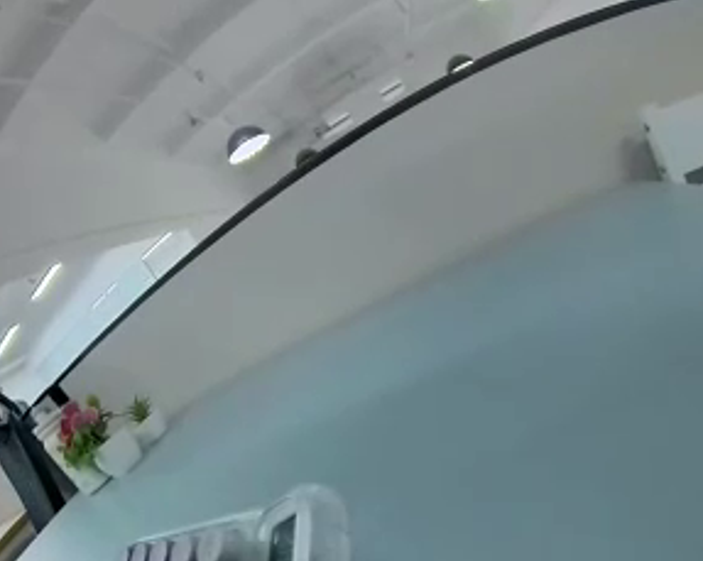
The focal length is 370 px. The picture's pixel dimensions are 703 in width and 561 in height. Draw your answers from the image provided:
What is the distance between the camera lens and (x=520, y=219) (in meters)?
0.565

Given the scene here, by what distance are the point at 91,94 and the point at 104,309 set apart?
358.6cm

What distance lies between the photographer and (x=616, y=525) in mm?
114

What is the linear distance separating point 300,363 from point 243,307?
17.9 cm

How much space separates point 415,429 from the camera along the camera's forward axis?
0.252 meters

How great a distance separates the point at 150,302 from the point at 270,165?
6534 mm

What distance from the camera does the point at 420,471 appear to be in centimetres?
20.7

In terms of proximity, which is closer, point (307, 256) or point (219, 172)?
point (307, 256)

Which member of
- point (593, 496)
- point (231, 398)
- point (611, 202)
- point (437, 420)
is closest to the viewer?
point (593, 496)

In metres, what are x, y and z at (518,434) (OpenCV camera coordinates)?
(0.100, 0.085, 0.196)

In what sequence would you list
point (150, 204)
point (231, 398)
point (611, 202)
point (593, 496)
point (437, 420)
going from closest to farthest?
point (593, 496) → point (437, 420) → point (611, 202) → point (231, 398) → point (150, 204)

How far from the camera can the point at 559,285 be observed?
34.9 centimetres

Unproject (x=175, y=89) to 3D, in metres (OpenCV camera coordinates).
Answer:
(-2.014, -2.406, 4.220)

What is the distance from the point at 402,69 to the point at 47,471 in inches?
276.32

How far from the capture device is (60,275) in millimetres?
4807

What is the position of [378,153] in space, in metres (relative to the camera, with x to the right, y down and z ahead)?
(0.041, -0.192, 0.575)

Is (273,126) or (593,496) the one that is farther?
(273,126)

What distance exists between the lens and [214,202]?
5.845 metres

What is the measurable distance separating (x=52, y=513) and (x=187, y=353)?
0.564m

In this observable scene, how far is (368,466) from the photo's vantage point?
9.36 inches

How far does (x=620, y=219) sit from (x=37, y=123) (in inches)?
180.08

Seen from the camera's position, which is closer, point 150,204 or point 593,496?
point 593,496

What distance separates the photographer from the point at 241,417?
0.463 m
